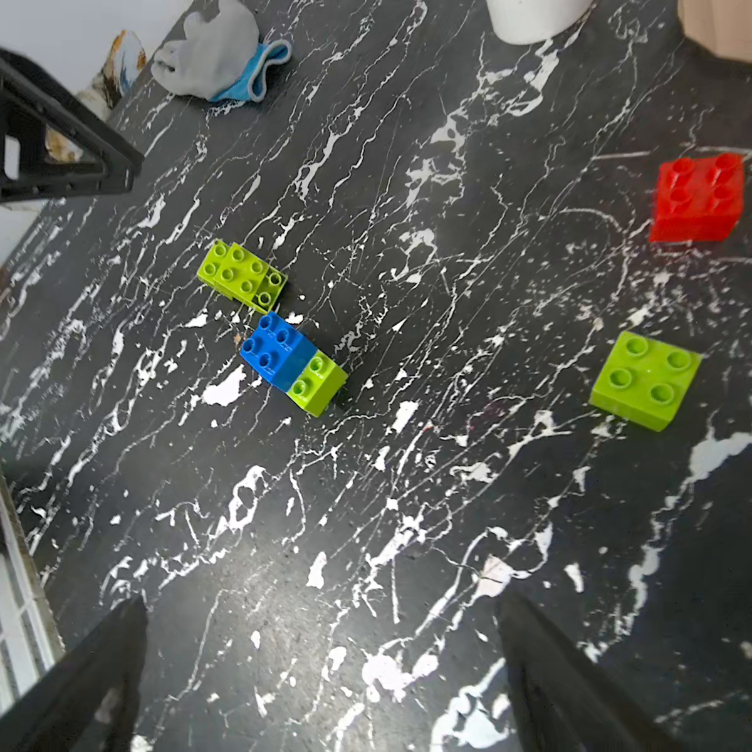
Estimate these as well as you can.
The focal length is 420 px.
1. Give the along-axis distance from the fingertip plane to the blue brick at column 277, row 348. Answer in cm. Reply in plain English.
The approach depth from the fingertips to the blue brick at column 277, row 348 is about 15.8 cm.
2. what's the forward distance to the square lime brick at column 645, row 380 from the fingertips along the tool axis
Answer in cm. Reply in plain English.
To be level with the square lime brick at column 645, row 380, the gripper must still advance 10.8 cm.
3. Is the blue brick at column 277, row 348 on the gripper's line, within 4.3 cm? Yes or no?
Yes.
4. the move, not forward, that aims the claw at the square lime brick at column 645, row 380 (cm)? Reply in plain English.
Along its own axes, the gripper should go toward the square lime brick at column 645, row 380 by 14.2 cm right and 0.4 cm up.
